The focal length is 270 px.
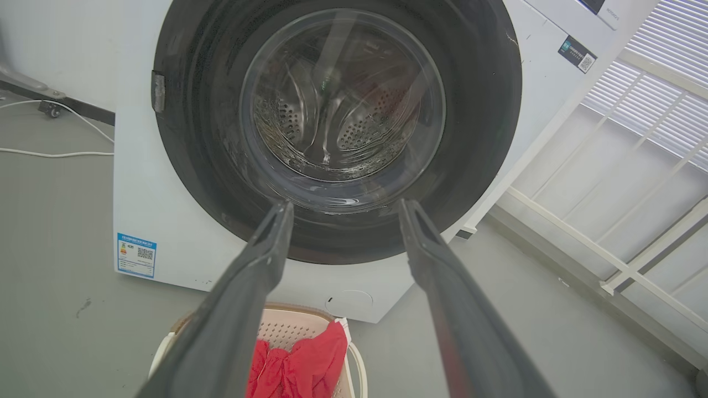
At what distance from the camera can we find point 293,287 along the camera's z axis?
1.941 feet

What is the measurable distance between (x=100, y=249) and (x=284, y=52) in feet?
1.984

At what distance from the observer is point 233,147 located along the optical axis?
0.407 meters

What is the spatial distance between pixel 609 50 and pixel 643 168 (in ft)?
5.226

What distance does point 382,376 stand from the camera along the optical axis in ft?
2.073

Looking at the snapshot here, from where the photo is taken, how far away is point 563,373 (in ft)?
2.913

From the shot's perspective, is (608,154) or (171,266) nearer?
(171,266)

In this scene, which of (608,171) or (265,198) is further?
(608,171)

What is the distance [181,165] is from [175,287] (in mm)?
348

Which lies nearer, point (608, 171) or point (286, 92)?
point (286, 92)

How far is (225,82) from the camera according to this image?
35.3 cm

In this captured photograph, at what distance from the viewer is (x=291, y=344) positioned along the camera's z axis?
0.541m

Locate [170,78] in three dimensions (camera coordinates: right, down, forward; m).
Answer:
(-0.219, -0.138, 0.322)

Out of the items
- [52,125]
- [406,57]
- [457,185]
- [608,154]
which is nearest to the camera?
[406,57]

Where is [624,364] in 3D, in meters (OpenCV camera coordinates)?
(1.177, 0.744, 1.076)

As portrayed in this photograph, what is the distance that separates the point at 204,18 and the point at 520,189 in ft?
6.445

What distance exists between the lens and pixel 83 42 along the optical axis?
787mm

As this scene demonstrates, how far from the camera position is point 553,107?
1.359 feet

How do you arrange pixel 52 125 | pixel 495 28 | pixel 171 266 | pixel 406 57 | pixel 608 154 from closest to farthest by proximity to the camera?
1. pixel 495 28
2. pixel 406 57
3. pixel 171 266
4. pixel 52 125
5. pixel 608 154

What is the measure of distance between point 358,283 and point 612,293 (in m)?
1.864

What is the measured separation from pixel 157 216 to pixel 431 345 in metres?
0.745

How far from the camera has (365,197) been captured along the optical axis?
504 mm

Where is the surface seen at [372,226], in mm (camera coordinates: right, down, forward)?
(37, 62, 477)
